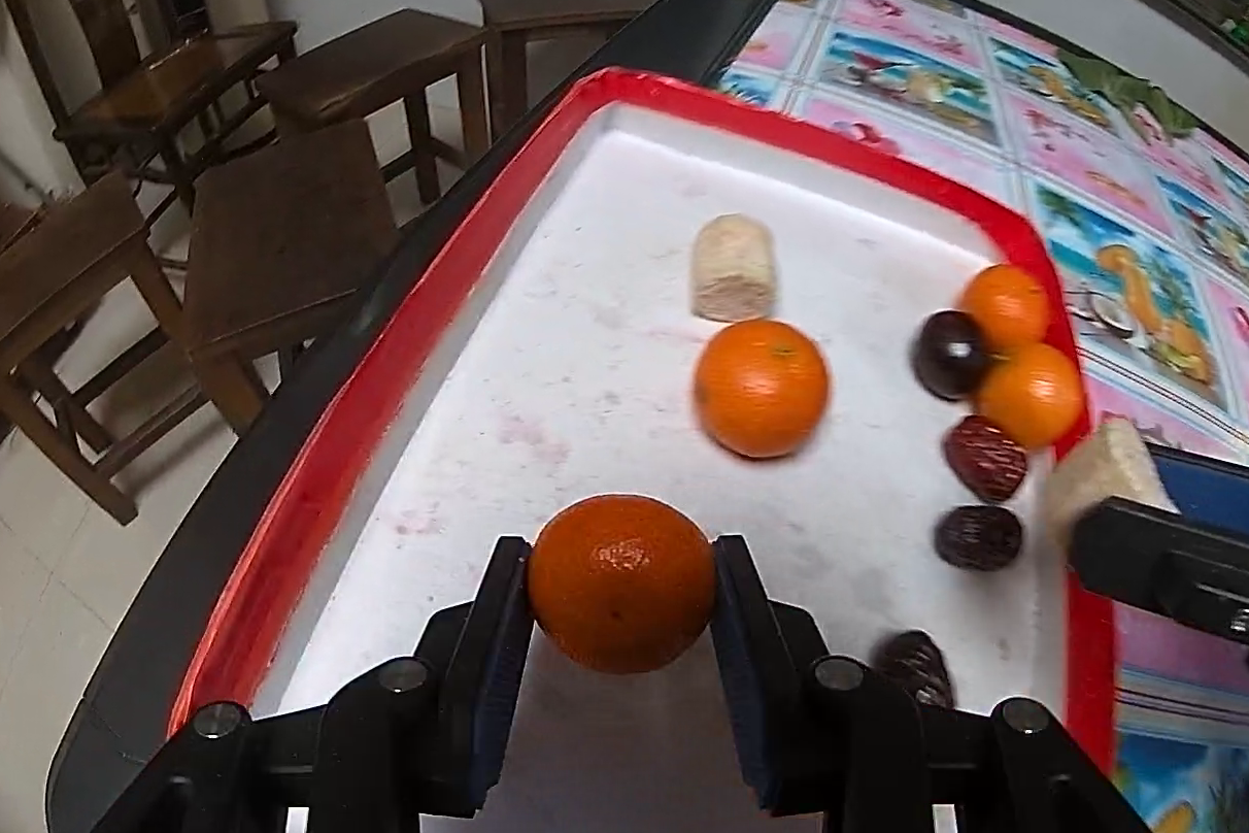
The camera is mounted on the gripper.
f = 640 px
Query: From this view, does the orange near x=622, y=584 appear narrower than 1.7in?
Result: Yes
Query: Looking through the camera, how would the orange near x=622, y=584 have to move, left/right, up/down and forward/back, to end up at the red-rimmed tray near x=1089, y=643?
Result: Right 5.1in / down 1.5in / forward 1.2in
